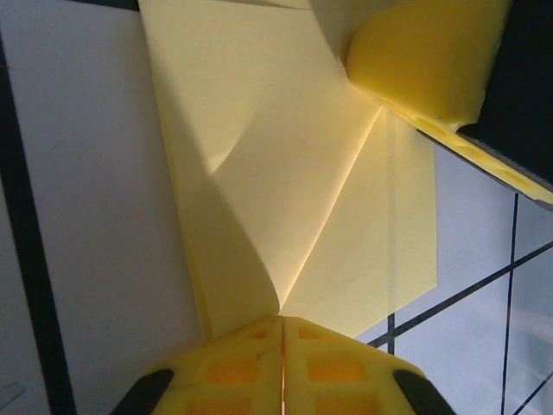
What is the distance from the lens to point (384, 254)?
117 millimetres

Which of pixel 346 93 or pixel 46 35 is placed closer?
pixel 46 35

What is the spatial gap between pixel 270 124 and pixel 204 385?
5.9cm

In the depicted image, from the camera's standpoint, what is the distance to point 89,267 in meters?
0.07

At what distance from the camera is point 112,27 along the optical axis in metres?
0.06

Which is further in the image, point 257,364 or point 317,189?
point 317,189

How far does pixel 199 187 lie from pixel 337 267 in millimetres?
51

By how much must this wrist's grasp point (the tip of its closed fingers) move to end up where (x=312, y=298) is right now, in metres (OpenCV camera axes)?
(0.010, -0.008, 0.007)

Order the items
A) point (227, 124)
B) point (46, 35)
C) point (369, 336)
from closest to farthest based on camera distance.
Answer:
point (46, 35)
point (227, 124)
point (369, 336)

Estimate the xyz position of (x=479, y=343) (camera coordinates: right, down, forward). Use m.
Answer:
(0.102, 0.067, 0.168)

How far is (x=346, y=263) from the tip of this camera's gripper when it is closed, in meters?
0.03

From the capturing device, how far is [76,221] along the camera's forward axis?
6.4 centimetres

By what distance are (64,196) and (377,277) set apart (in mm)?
95

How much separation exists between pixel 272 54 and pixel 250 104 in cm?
1.4

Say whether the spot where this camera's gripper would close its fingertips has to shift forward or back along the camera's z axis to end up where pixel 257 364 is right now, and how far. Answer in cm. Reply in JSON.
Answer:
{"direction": "back", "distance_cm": 2.5}

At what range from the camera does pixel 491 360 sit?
17.9cm

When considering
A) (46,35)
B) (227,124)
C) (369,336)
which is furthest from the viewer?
(369,336)

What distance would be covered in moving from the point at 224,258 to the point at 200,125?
0.03 metres

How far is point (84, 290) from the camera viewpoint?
2.60 inches

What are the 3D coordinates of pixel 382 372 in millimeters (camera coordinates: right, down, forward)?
(20, 30, 64)

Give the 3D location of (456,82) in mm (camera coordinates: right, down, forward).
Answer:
(37, -26, 69)

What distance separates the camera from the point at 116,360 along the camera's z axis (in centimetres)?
7.1

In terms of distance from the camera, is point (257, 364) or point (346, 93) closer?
point (257, 364)

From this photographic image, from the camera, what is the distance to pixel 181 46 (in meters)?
0.07

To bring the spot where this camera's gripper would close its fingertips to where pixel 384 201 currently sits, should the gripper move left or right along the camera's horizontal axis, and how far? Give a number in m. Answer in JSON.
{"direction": "right", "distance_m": 0.035}

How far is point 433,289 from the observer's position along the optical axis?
0.14 m

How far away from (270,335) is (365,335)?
0.168 ft
